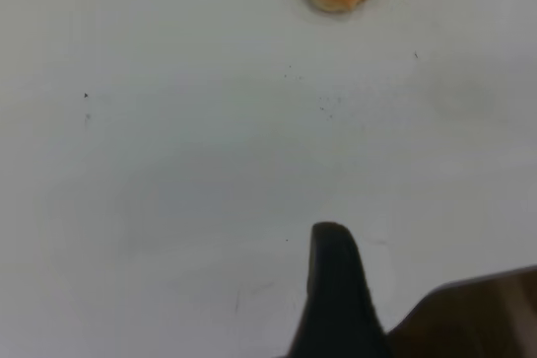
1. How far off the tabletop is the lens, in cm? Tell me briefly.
The lens's height over the tabletop is 42.2 centimeters.
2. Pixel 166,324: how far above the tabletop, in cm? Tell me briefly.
Pixel 166,324 is 0.0 centimeters above the tabletop.
